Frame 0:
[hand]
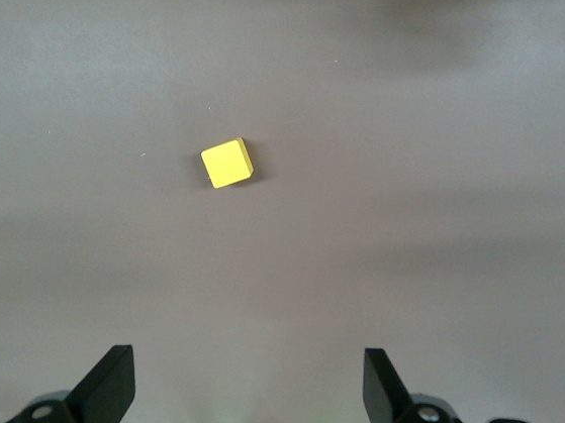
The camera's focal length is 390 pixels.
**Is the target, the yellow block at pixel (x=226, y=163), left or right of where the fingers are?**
left

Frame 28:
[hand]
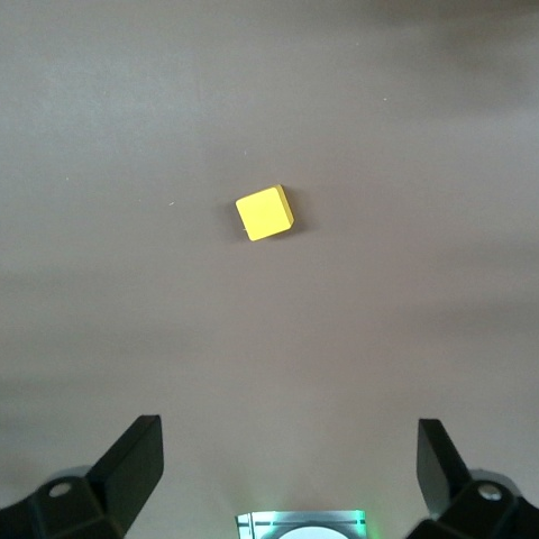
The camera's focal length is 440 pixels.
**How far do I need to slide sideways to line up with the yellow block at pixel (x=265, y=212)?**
5.0 cm to the left

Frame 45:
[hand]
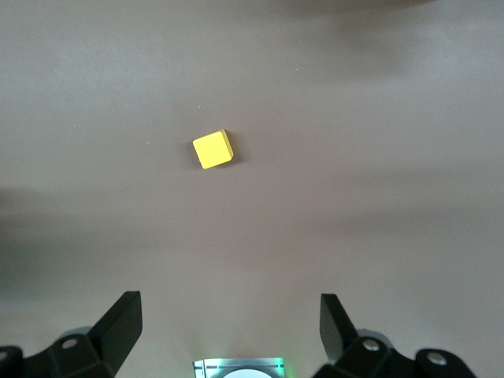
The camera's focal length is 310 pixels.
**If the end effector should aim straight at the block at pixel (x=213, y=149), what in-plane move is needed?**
5.0 cm to the left, then 8.7 cm up

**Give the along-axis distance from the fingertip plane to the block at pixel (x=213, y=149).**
33.9 cm

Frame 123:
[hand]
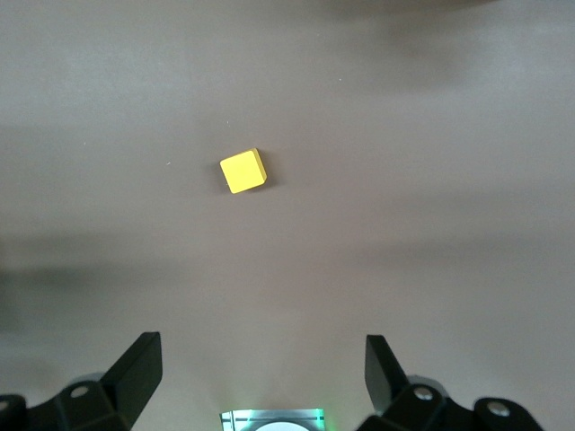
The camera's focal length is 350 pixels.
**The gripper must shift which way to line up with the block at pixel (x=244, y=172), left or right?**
left

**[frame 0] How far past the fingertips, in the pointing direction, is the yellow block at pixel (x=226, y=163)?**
33.8 cm

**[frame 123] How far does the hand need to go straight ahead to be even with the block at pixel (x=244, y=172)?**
33.6 cm

